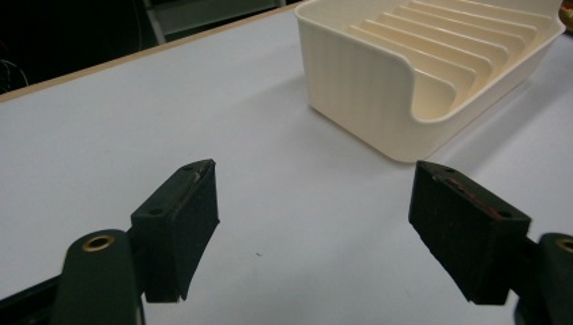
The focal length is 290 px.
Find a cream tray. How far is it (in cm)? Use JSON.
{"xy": [434, 85], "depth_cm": 20.8}
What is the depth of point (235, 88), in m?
0.332
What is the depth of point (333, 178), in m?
0.231
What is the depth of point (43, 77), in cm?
151.3
